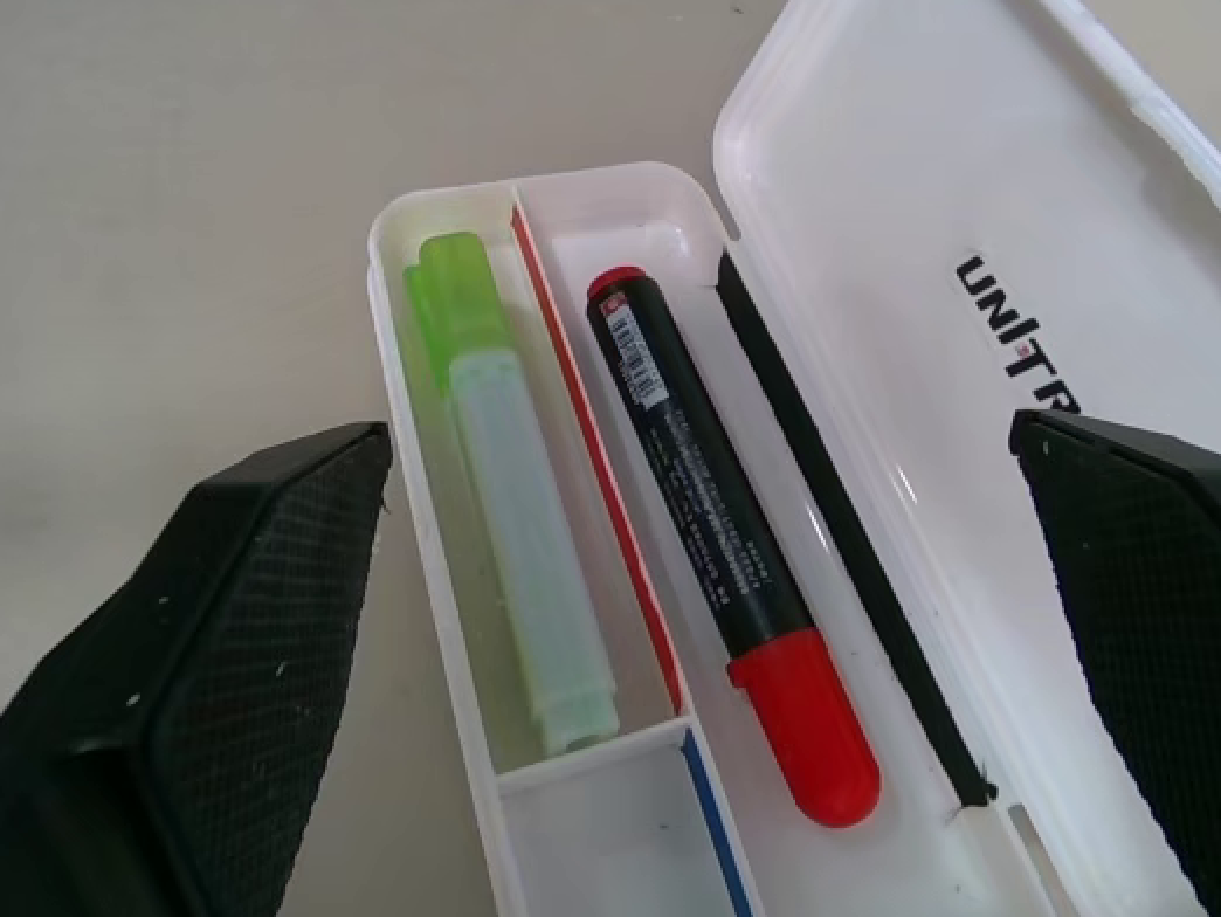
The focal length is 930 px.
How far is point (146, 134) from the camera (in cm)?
24.6
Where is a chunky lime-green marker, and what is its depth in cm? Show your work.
Pixel: (450, 281)
Edges: (478, 500), (552, 478)
Span in pixels = √((552 - 478)² + (500 - 478)²) = 77 px
Actual span ≈ 1.5 cm
Depth = focal length × actual span / span in pixels = 930 × 1.5 / 77 = 18.1 cm
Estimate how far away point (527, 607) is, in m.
0.17
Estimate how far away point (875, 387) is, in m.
0.20
